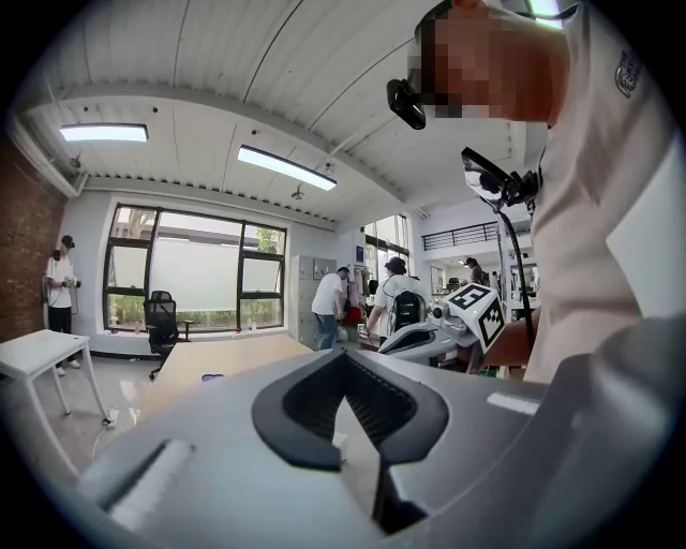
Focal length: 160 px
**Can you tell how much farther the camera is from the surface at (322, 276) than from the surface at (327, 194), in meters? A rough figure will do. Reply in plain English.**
In this image, the surface at (322, 276) is behind the surface at (327, 194) by roughly 0.6 metres.

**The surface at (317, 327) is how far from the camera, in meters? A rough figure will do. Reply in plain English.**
Along the camera's viewing axis, the surface at (317, 327) is 3.5 metres out.

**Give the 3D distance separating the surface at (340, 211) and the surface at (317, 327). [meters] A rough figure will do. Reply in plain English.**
The surface at (317, 327) lies at a distance from the surface at (340, 211) of about 2.8 metres.

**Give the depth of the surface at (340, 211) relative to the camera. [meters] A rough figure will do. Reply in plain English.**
In camera coordinates, the surface at (340, 211) has a depth of 3.8 metres.

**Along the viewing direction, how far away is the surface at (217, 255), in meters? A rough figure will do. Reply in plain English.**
From the viewpoint of this photo, the surface at (217, 255) is 2.9 metres away.

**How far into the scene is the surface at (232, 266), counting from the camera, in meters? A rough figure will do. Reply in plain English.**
From the viewpoint of this photo, the surface at (232, 266) is 3.1 metres away.

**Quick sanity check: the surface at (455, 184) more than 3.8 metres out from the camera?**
no

